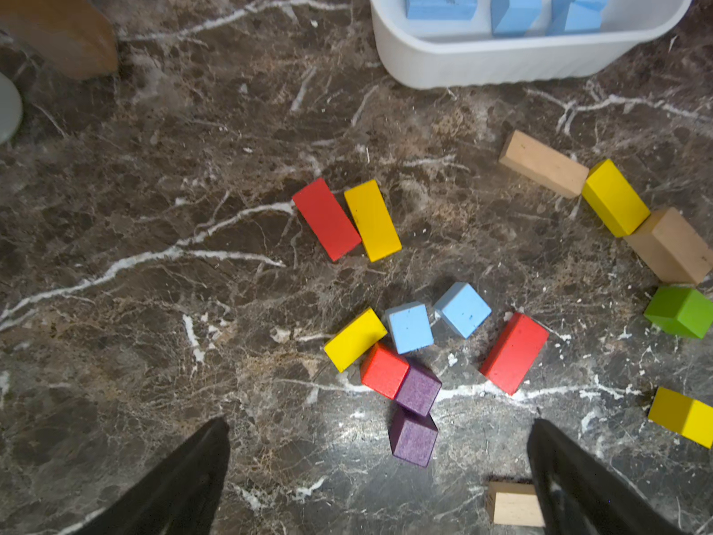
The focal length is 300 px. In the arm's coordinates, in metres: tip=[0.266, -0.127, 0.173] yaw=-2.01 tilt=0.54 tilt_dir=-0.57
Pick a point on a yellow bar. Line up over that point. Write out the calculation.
Yellow bar: pixel (364, 331)
Where the gripper would land: (364, 345)
Gap right in the image ~ 0.000 m
Gap up in the image ~ 0.010 m
Image right, in the arm's axes = (cos(yaw), sin(yaw)) = (cos(-2.01), sin(-2.01)) = (-0.425, -0.905)
Image up, in the arm's axes = (-sin(yaw), cos(yaw)) = (0.905, -0.425)
Move = gap right * image right + gap up * image up = 0.000 * (-0.425, -0.905) + 0.010 * (0.905, -0.425) = (0.009, -0.004) m
New position = tip + move = (0.266, -0.127) + (0.009, -0.004) = (0.275, -0.131) m
Length of the move = sqrt(0.009**2 + (-0.004)**2) = 0.010 m
Lined up before moving (within 0.02 m)? 0.010 < 0.02, so yes
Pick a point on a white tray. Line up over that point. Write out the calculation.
White tray: pixel (432, 52)
Where the gripper would land: (364, 345)
Gap right in the image ~ 0.045 m
Gap up in the image ~ 0.193 m
Image right, in the arm's axes = (cos(yaw), sin(yaw)) = (cos(-2.01), sin(-2.01)) = (-0.425, -0.905)
Image up, in the arm's axes = (-sin(yaw), cos(yaw)) = (0.905, -0.425)
Move = gap right * image right + gap up * image up = 0.045 * (-0.425, -0.905) + 0.193 * (0.905, -0.425) = (0.156, -0.123) m
New position = tip + move = (0.266, -0.127) + (0.156, -0.123) = (0.422, -0.250) m
Length of the move = sqrt(0.156**2 + (-0.123)**2) = 0.199 m
Lined up before moving (within 0.02 m)? 0.199 >= 0.02, so no
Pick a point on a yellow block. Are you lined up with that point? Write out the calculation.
Yellow block: pixel (364, 199)
Where the gripper would land: (364, 345)
Gap right in the image ~ -0.001 m
Gap up in the image ~ 0.112 m
Image right, in the arm's axes = (cos(yaw), sin(yaw)) = (cos(-2.01), sin(-2.01)) = (-0.425, -0.905)
Image up, in the arm's axes = (-sin(yaw), cos(yaw)) = (0.905, -0.425)
Move = gap right * image right + gap up * image up = -0.001 * (-0.425, -0.905) + 0.112 * (0.905, -0.425) = (0.102, -0.047) m
New position = tip + move = (0.266, -0.127) + (0.102, -0.047) = (0.368, -0.174) m
Length of the move = sqrt(0.102**2 + (-0.047)**2) = 0.112 m
Lined up (within 0.02 m)? 0.112 >= 0.02, so no
